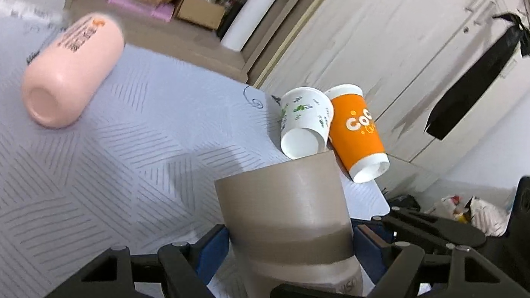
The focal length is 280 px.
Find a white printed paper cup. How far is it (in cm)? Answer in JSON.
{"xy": [307, 111], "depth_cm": 33.4}
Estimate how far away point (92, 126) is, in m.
0.193
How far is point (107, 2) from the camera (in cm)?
48.2
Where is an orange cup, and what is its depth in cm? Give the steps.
Pixel: (353, 133)
Endpoints: (335, 87), (371, 180)
Apparent size = √((371 - 335)² + (180 - 87)²) = 100 px
Physical size ≈ 15.4 cm
Depth = focal length × physical size / apparent size = 280 × 15.4 / 100 = 43.1 cm
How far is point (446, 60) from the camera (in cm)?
72.1
